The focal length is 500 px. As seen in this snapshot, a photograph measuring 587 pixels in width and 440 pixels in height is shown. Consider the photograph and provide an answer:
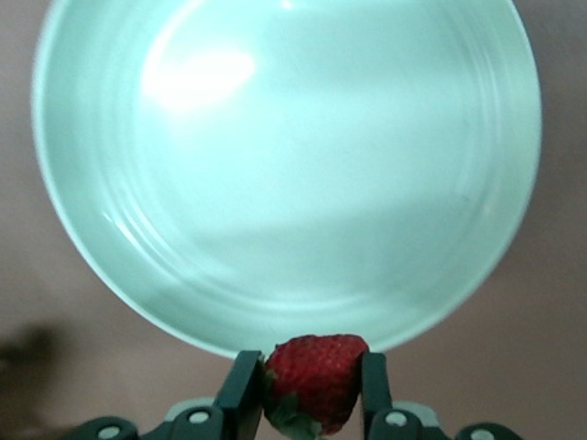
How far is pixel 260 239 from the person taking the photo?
0.23 meters

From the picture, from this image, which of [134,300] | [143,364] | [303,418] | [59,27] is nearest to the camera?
[303,418]

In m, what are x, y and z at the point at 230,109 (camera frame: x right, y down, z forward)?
(-0.026, -0.047, 0.213)

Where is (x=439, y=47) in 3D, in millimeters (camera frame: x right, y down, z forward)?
(59, -70, 195)

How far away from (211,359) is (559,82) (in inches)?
8.42

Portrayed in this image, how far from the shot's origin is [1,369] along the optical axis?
26.8 centimetres

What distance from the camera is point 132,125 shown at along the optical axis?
21.3cm

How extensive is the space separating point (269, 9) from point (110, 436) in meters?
0.16

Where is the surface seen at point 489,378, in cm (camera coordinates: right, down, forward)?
(10.4, 8.4, 25.5)

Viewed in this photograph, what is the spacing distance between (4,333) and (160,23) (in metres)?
0.17

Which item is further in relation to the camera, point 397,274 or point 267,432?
point 267,432

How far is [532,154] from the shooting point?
191mm

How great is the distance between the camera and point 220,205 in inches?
8.90

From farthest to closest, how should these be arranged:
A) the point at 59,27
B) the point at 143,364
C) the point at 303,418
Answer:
the point at 143,364 > the point at 59,27 > the point at 303,418

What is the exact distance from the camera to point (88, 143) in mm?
209

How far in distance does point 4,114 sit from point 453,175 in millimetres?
198

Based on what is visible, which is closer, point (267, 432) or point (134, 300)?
point (134, 300)

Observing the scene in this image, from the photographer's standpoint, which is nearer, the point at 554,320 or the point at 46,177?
the point at 46,177

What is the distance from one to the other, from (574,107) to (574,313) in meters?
0.10

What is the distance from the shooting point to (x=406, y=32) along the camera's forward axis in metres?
0.20

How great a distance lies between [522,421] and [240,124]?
0.22 metres

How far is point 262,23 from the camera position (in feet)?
0.66

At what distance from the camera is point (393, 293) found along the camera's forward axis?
22.8 cm
